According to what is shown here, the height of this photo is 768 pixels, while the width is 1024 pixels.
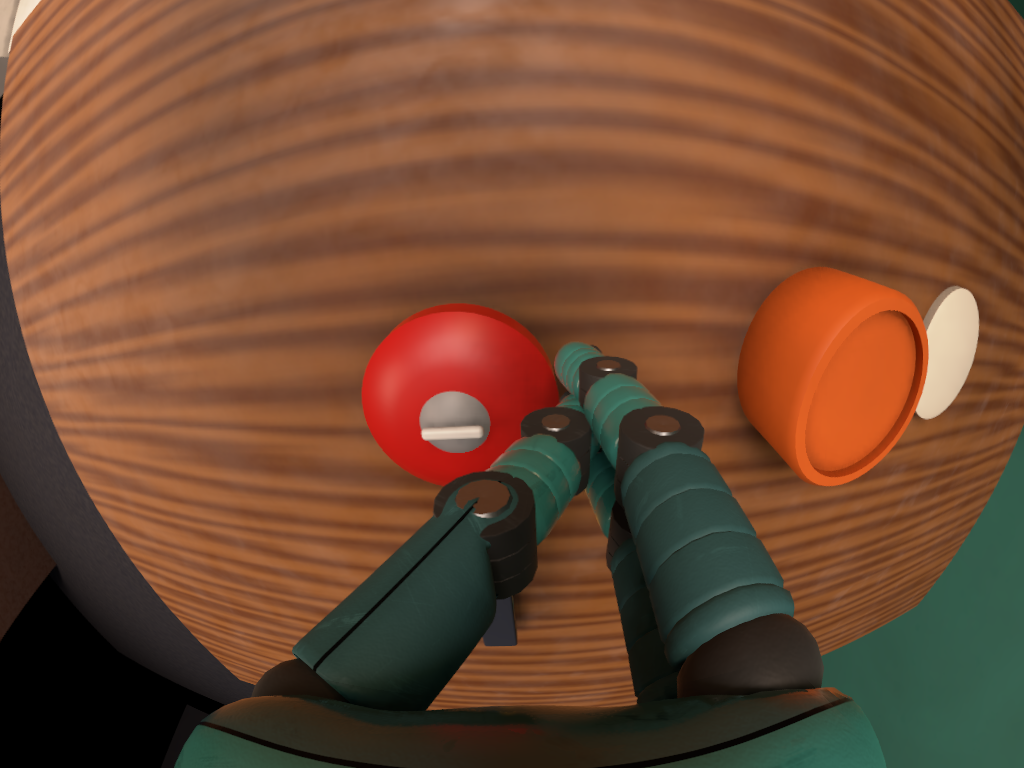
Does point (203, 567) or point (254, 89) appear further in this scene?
point (203, 567)

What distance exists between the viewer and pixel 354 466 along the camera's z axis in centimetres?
22.2

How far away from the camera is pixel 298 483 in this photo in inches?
9.02

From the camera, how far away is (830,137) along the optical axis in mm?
138

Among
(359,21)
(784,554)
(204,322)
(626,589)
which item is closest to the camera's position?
(626,589)

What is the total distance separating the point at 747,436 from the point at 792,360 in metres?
0.080

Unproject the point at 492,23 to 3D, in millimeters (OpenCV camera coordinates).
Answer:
(-9, -158, 126)

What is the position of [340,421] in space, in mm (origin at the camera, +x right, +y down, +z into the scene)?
(-95, 21, 209)

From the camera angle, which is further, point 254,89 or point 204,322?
point 204,322

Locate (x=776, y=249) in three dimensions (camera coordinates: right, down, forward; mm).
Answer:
(135, -69, 167)

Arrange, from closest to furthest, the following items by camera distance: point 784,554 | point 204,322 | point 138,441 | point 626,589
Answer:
point 626,589
point 204,322
point 138,441
point 784,554

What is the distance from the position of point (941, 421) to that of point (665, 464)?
39.7 cm

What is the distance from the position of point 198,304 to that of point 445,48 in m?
0.187

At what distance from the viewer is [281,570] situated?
27.1 centimetres

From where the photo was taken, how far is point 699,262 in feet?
0.565

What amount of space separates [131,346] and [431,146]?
9.52 inches

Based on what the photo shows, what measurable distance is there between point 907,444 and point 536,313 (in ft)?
1.119

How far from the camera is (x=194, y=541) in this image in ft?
0.873

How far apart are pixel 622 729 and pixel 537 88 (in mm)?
195

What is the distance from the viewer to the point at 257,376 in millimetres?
197

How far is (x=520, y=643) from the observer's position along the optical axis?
306 millimetres

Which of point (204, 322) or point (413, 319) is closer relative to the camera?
point (413, 319)

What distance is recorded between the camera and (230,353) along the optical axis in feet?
0.628
